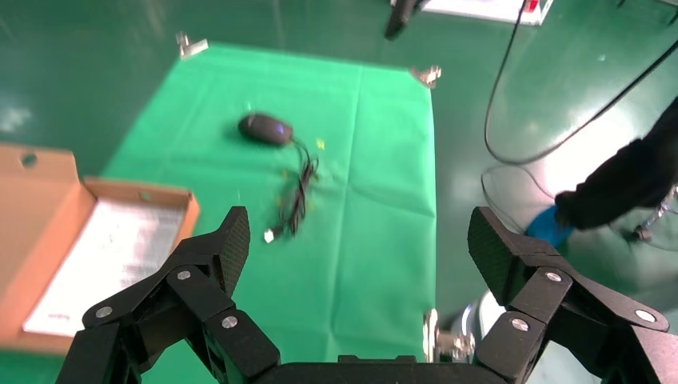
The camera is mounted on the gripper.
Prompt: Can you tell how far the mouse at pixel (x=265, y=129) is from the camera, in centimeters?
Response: 60.0

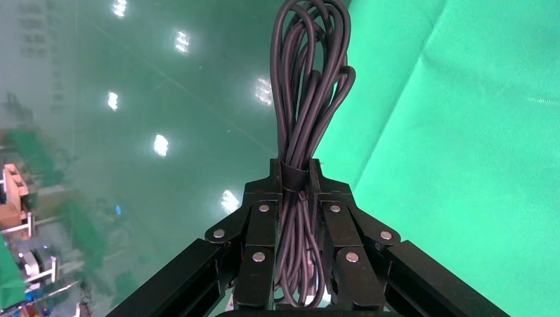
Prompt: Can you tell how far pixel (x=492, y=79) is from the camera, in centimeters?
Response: 33.0

